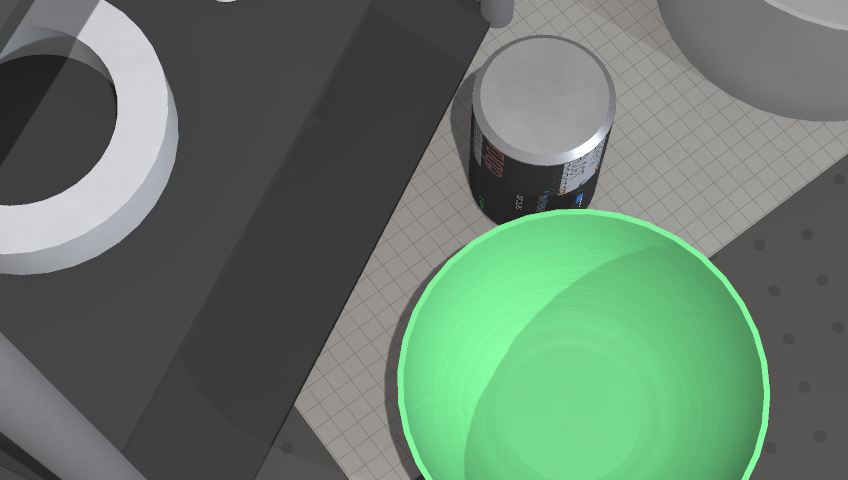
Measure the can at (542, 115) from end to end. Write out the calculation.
True span: about 9.8 cm
Endpoints: (538, 212), (547, 35)
Span in pixels = sqrt((547 - 538)^2 + (212 - 35)^2) = 177 px
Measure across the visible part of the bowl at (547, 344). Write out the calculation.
True span: about 18.2 cm
Endpoints: (402, 344), (761, 344)
Span in pixels = 761 - 402 = 359 px
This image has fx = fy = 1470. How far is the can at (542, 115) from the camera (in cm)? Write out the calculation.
Distance = focal length * true span / span in pixels = 1470 * 9.8 / 177 = 81.4 cm
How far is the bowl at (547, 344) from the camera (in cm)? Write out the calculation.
Distance = focal length * true span / span in pixels = 1470 * 18.2 / 359 = 74.5 cm
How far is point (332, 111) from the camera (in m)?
0.862
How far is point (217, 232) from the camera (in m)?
0.573
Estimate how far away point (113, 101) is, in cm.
59.3
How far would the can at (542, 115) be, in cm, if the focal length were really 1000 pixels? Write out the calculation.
Distance = focal length * true span / span in pixels = 1000 * 9.8 / 177 = 55.4 cm
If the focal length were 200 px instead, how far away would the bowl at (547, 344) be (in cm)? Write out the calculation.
Distance = focal length * true span / span in pixels = 200 * 18.2 / 359 = 10.1 cm
